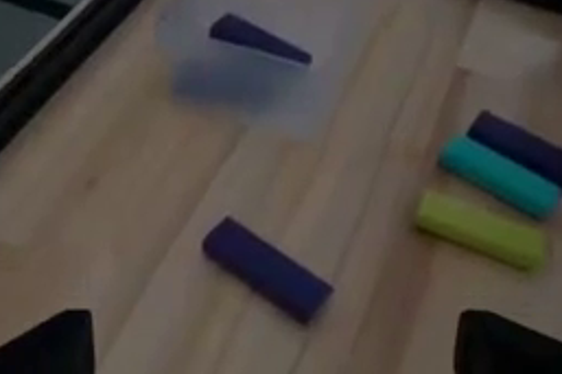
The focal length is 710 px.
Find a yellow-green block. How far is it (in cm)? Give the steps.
Position in the image: (506, 239)
Opposite edges: (418, 207), (545, 254)
Size in the image = √((545 - 418)² + (254 - 207)²) = 135 px
Actual size ≈ 7.8 cm
Distance from the camera = focal length · actual size / size in the image = 710 · 7.8 / 135 = 41.0 cm
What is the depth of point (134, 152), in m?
0.46
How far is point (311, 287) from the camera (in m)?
0.39
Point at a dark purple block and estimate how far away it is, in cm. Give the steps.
Position in the image: (259, 263)
Opposite edges: (211, 233), (319, 307)
Size in the image = √((319 - 211)² + (307 - 233)²) = 131 px
Actual size ≈ 7.4 cm
Distance from the camera = focal length · actual size / size in the image = 710 · 7.4 / 131 = 40.1 cm
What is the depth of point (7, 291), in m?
0.39
